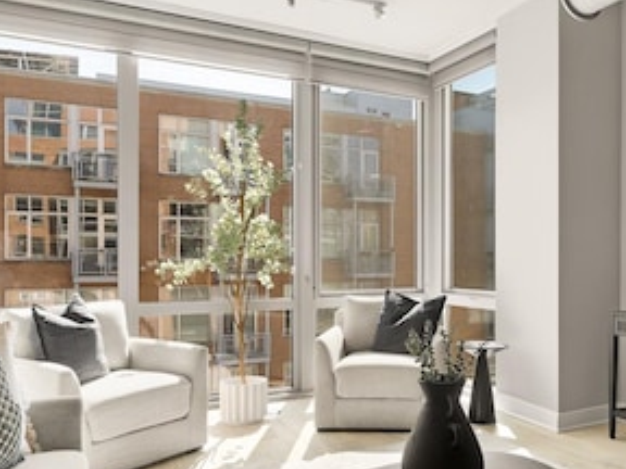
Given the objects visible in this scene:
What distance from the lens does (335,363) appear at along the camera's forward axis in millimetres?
3991

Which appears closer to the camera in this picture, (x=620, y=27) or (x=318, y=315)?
(x=620, y=27)

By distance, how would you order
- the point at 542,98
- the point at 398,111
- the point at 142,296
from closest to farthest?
the point at 542,98, the point at 142,296, the point at 398,111

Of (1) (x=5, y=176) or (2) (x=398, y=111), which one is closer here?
(1) (x=5, y=176)

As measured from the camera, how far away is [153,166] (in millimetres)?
4712

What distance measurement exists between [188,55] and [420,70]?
6.39ft

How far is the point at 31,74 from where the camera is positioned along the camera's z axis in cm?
446

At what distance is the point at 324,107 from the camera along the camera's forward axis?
5199 mm

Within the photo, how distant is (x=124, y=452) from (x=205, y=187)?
81.0 inches

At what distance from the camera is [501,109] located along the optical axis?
4352 millimetres

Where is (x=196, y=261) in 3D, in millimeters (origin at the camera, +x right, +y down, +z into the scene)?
(-744, 190, 4388)

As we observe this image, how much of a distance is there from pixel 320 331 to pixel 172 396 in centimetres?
180

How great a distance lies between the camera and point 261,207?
4.93 metres

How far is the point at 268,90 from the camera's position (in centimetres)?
509

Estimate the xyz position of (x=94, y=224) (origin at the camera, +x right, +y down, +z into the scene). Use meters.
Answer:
(-1.42, -0.06, 4.54)

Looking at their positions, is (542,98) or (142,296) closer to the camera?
(542,98)

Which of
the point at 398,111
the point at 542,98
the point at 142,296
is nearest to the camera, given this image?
the point at 542,98

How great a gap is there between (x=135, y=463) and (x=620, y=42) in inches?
153

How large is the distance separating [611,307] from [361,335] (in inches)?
67.7

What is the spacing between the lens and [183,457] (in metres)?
3.62

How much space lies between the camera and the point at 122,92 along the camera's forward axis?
4.63m

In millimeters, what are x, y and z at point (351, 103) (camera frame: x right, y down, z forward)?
(347, -1090, 5307)

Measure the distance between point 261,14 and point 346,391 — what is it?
2665 millimetres
